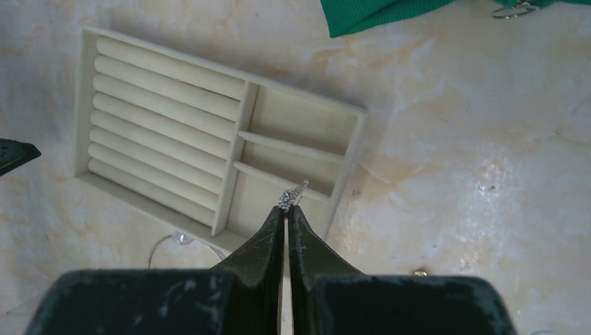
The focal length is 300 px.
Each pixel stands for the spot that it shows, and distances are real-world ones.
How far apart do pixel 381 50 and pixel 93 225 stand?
324 mm

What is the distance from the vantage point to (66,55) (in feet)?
0.901

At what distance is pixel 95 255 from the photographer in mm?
323

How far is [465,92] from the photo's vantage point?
18.5cm

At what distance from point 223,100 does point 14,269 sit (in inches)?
15.08

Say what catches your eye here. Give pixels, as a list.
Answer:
- ring tray (304, 148)

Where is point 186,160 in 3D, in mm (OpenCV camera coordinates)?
(-87, -7, 239)

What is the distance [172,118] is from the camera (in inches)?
9.29

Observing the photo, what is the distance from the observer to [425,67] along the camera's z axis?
188 mm

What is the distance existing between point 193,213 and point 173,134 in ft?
0.215

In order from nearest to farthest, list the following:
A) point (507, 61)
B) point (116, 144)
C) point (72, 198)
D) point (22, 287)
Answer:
1. point (507, 61)
2. point (116, 144)
3. point (72, 198)
4. point (22, 287)

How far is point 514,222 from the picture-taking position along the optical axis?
192 millimetres

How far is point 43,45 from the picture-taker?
281 mm

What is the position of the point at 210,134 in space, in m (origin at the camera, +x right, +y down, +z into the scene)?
(-0.065, -0.027, 0.229)

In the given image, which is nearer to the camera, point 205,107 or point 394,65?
point 394,65

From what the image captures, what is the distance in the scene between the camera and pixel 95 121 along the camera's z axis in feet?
0.847

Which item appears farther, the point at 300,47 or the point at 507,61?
the point at 300,47

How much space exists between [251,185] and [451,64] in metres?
0.163
